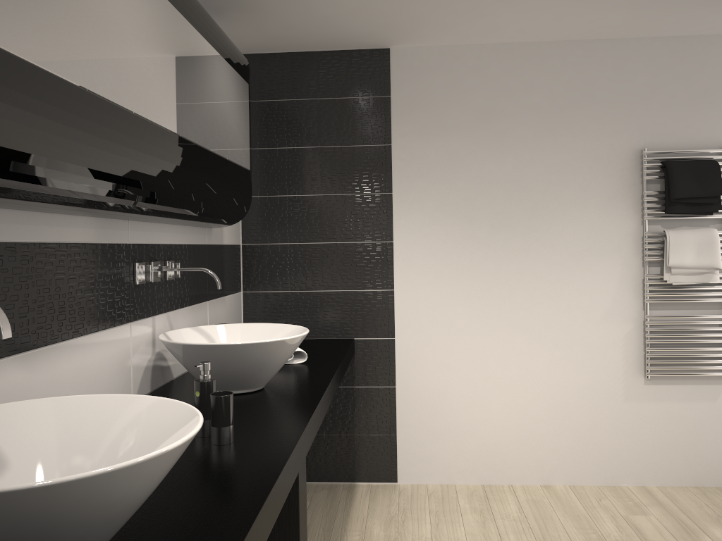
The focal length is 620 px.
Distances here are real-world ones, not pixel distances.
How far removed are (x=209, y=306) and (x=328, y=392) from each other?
96 centimetres

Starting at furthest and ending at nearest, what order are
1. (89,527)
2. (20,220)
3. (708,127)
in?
(708,127), (20,220), (89,527)

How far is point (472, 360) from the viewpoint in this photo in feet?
11.8

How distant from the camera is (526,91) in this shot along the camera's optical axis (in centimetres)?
356

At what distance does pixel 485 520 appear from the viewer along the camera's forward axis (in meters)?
3.12

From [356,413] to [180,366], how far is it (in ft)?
4.29

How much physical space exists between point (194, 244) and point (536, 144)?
1978 mm

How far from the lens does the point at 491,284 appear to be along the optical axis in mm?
3576

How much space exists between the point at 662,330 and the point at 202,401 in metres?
2.72

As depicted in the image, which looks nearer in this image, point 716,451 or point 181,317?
point 181,317

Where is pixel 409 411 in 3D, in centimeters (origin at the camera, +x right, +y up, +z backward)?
(28, -93, -361)

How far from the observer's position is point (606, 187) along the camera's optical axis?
353 centimetres

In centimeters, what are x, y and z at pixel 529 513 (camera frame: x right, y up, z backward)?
(86, -135, -320)

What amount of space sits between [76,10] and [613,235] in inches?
119

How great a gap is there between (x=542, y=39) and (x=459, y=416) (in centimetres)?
219

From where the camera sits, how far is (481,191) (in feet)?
11.7

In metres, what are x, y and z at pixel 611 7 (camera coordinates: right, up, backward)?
(1.23, 1.19, -3.06)

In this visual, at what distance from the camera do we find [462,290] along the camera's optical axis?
11.8 ft

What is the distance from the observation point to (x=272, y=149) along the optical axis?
366 centimetres

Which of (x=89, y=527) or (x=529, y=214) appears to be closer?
(x=89, y=527)

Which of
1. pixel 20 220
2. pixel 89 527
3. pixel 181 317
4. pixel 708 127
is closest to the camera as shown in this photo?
pixel 89 527

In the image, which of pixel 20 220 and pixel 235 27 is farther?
pixel 235 27

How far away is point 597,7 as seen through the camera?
3055 mm
